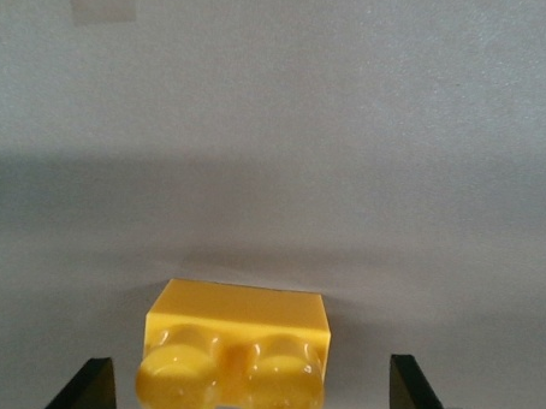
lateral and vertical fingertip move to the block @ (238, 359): Left 0.5 centimeters and up 0.6 centimeters
